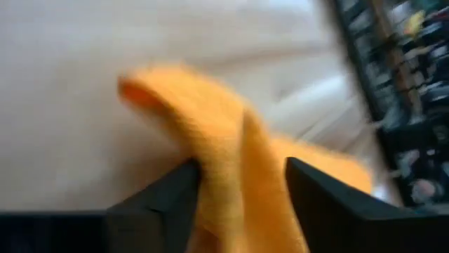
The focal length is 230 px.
The cloth at (218, 120) is at a depth of 11.5 centimetres.
Lining up the fingers on the cloth at (218, 120) means moving them 1.4 centimetres left and 2.0 centimetres up.
